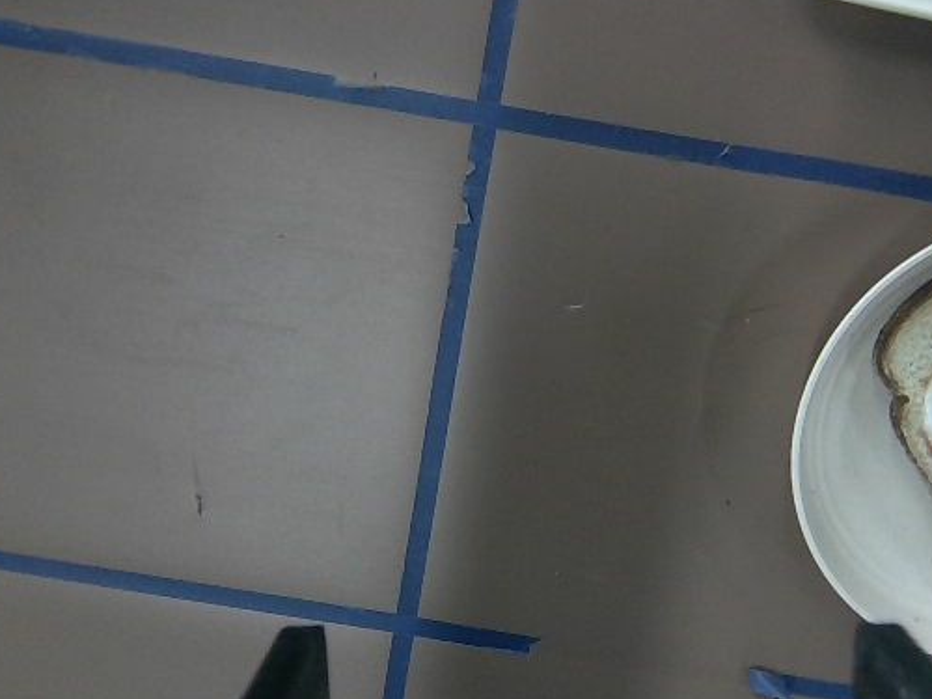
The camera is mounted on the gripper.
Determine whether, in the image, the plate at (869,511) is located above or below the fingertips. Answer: Above
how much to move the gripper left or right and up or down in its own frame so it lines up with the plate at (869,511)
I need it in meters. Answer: 0.145 meters to the right / 0.047 meters down
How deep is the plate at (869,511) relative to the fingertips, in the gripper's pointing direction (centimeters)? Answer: About 22.5 centimeters
